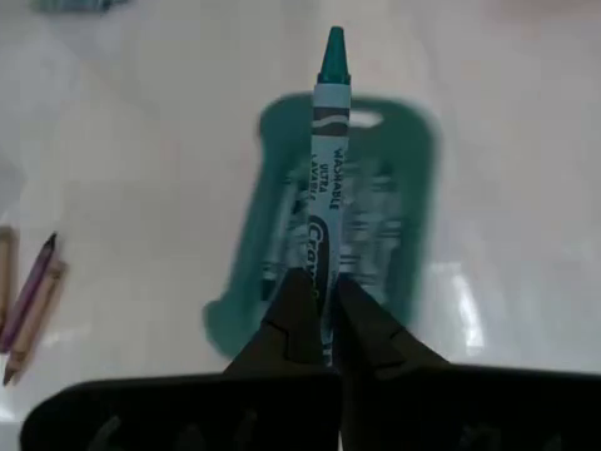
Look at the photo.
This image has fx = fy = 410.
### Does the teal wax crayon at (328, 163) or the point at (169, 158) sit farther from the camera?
the point at (169, 158)

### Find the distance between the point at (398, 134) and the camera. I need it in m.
Looks like 0.242 m.

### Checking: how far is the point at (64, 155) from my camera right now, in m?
0.340 m from the camera.

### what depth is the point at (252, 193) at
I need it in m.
It's 0.299 m away.

